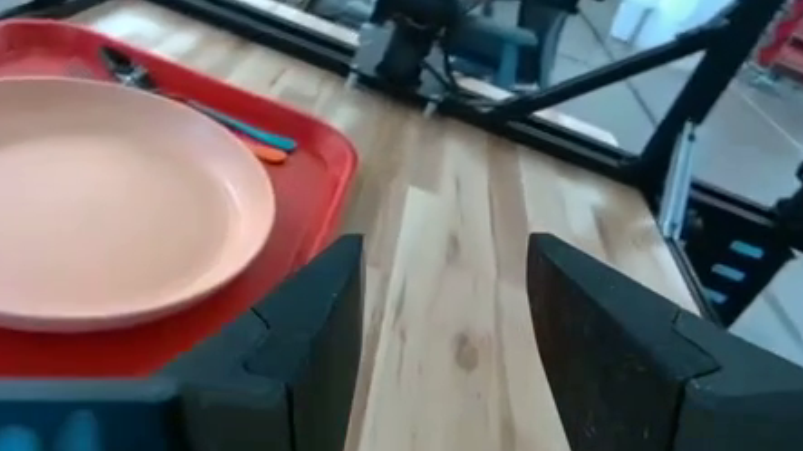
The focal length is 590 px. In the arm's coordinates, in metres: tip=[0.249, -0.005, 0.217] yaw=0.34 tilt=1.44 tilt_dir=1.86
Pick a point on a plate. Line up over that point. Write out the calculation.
Plate: at (51, 200)
Where the gripper would land: below the picture
Error right in the picture ≈ -0.187 m
Error up in the picture ≈ 0.251 m
Picture right, in the arm's axes = (cos(yaw), sin(yaw)) = (cos(0.34), sin(0.34)) = (0.943, 0.333)
Picture up, in the arm's axes = (-sin(yaw), cos(yaw)) = (-0.333, 0.943)
Move = error right × picture right + error up × picture up = -0.187 × (0.943, 0.333) + 0.251 × (-0.333, 0.943) = (-0.260, 0.174) m
New position = tip + move = (0.249, -0.005) + (-0.260, 0.174) = (-0.011, 0.169) m
Distance to move = √((-0.260)² + 0.174²) = 0.313 m
Already lined up (within 0.02 m)? 0.313 ≥ 0.02, so no
